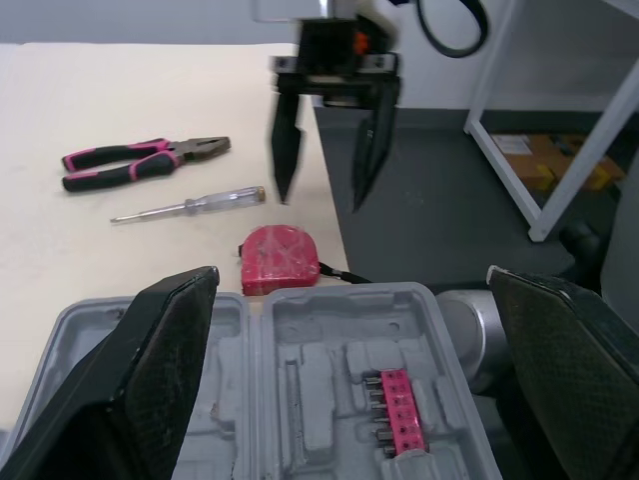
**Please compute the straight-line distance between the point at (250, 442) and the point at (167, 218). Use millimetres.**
They're about 204 millimetres apart.

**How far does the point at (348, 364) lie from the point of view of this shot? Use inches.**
9.4 inches, roughly.

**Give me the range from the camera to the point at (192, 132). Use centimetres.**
It's roughly 42.2 centimetres from the lens.

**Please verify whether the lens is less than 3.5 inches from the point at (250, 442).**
No

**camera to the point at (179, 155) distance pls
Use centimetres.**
Looks like 37.6 centimetres.

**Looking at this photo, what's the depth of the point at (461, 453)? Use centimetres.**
I'd estimate 21.6 centimetres.

